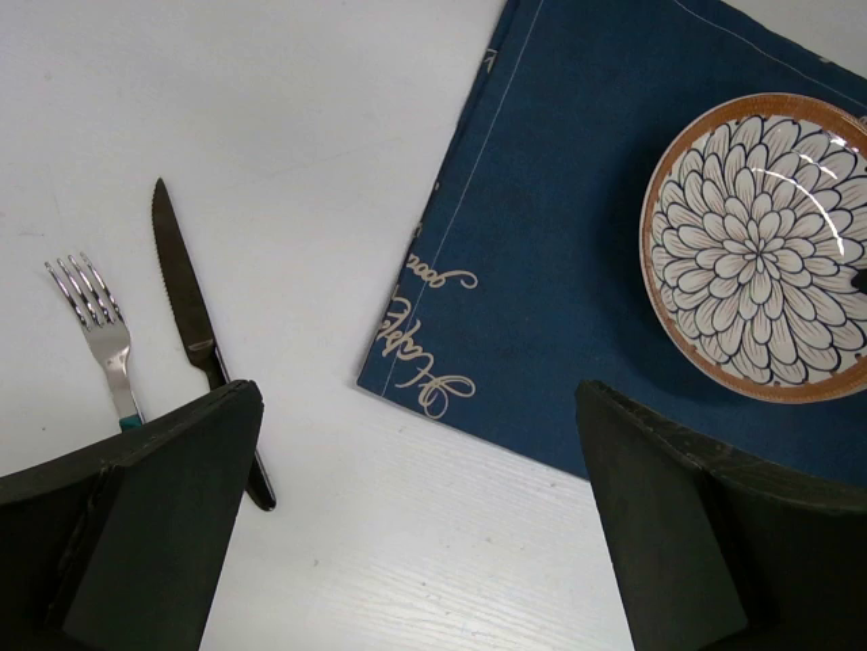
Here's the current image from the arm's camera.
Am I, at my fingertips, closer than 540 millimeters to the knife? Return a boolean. true
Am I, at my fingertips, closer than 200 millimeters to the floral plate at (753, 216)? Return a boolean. false
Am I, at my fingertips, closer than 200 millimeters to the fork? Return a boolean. false
